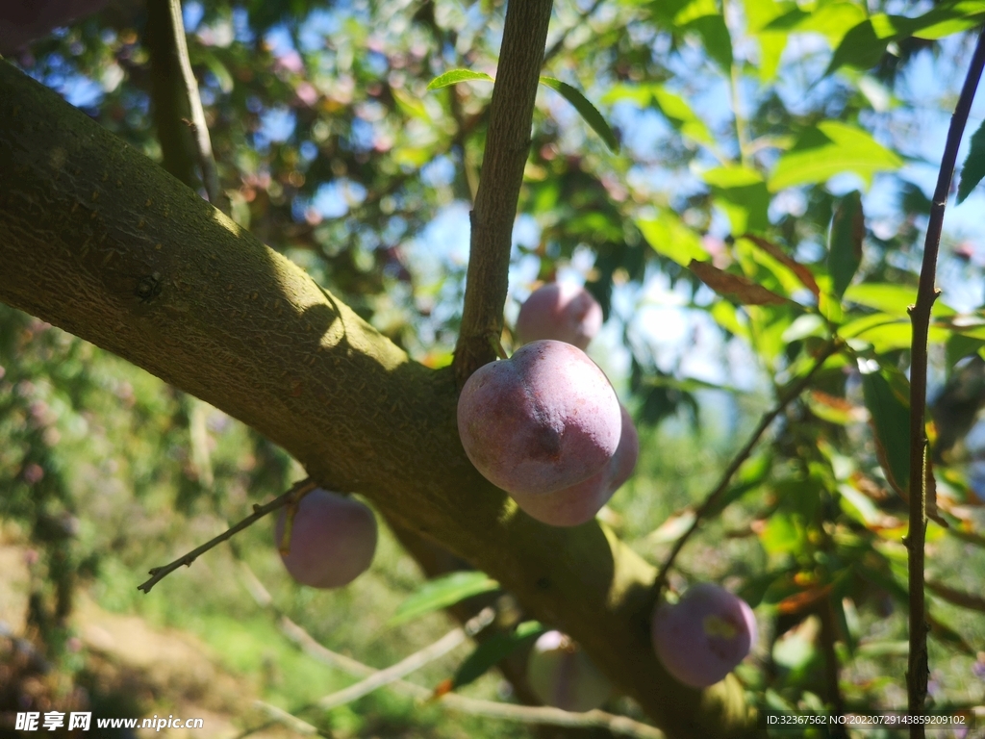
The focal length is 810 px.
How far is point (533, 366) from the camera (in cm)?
25.7
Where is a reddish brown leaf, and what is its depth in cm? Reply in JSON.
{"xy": [735, 286], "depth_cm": 30.9}
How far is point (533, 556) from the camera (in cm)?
31.8
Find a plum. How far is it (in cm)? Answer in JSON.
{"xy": [539, 419], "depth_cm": 25.0}
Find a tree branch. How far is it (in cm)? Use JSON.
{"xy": [230, 533], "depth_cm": 26.0}
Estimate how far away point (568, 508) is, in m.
0.288
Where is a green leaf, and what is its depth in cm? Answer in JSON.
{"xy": [831, 156], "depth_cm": 38.8}
